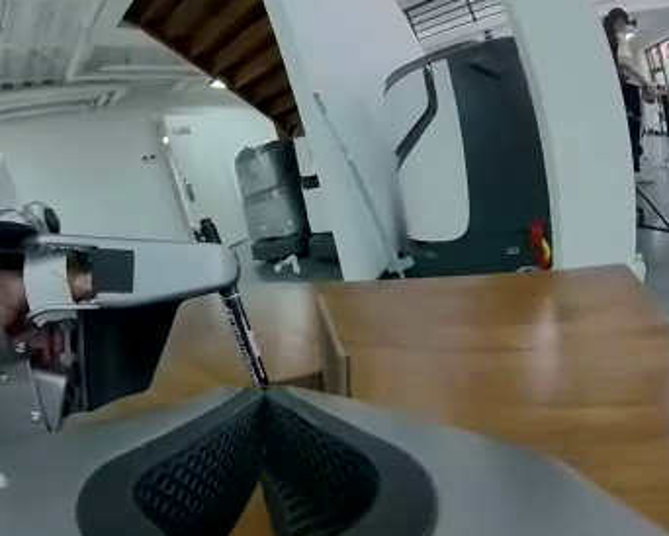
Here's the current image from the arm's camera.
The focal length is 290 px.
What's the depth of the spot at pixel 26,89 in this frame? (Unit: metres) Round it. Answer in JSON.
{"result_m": 1.5}
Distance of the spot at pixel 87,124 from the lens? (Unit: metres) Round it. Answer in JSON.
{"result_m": 2.3}
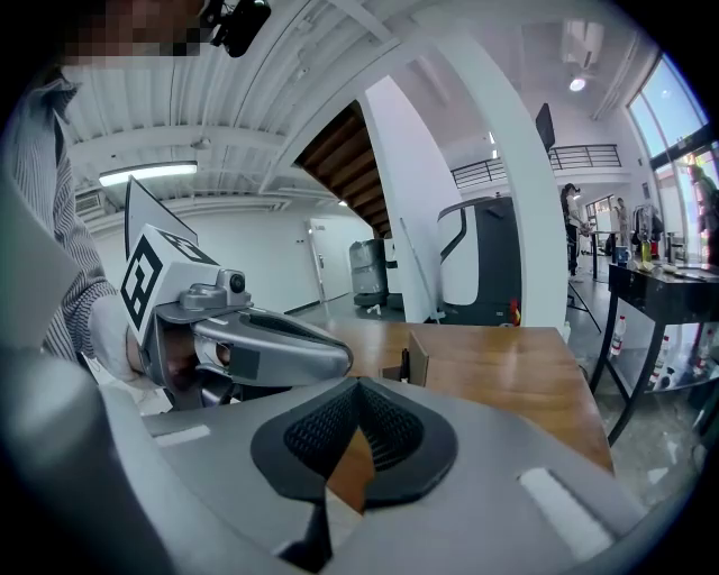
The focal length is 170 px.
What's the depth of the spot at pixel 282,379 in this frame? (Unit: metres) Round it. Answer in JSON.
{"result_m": 0.1}
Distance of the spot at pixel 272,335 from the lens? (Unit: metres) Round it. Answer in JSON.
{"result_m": 0.1}
